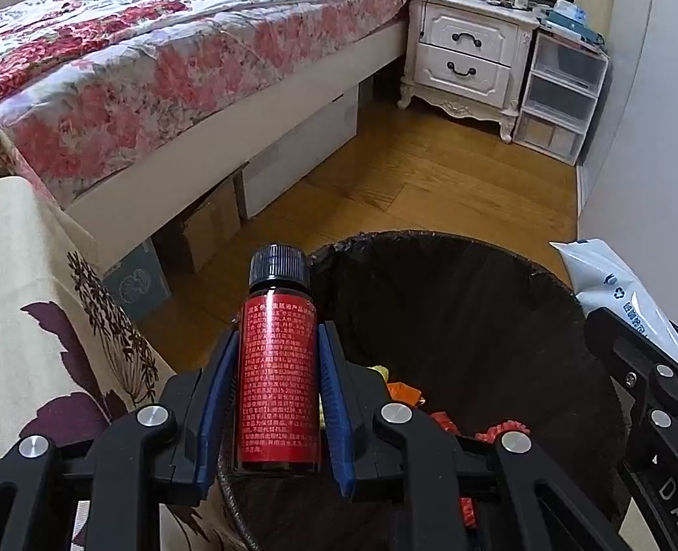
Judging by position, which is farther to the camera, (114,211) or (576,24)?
(576,24)

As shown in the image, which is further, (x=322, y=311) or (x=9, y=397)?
(x=322, y=311)

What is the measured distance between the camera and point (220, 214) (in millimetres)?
973

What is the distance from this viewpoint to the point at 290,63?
876 mm

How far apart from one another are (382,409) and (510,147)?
1739 millimetres

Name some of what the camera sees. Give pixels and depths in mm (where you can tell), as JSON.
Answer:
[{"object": "pouch", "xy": [623, 297]}, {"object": "flowered quilt", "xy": [140, 63], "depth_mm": 515}, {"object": "white nightstand", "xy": [466, 58], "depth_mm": 1392}, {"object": "trash bin", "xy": [466, 272], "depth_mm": 300}]

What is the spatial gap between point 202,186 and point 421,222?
65.8 centimetres

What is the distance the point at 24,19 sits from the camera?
2.436 feet

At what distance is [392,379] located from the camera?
0.319m

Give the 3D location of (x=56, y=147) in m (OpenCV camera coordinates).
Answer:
(-0.402, -0.181, 0.448)

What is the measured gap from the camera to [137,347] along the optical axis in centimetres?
31.7

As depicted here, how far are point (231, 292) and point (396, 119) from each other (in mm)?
1101

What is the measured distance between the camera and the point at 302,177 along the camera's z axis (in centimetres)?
127.7

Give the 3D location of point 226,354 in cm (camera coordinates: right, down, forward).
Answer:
(-3.0, 2.2, 10.4)

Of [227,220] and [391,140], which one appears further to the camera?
[391,140]

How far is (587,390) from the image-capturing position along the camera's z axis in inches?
9.57

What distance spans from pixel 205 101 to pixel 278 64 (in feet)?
0.809

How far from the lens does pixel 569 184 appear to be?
55.40 inches
